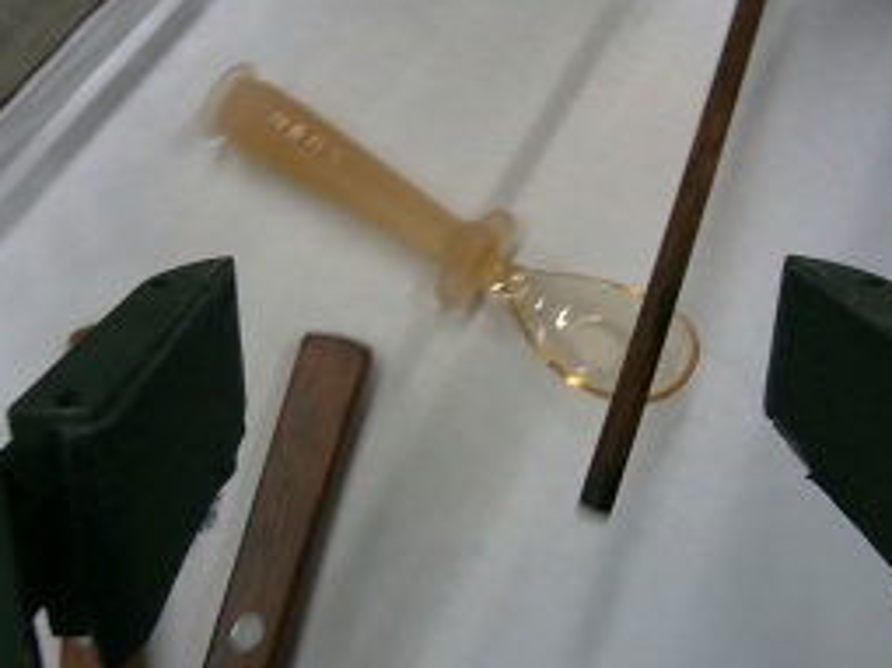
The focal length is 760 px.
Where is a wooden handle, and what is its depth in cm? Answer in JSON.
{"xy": [292, 501], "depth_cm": 15.5}
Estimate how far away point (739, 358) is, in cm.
18.0
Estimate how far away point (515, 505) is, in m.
0.165
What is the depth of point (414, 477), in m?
0.167
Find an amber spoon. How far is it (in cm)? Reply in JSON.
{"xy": [459, 250], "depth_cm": 18.1}
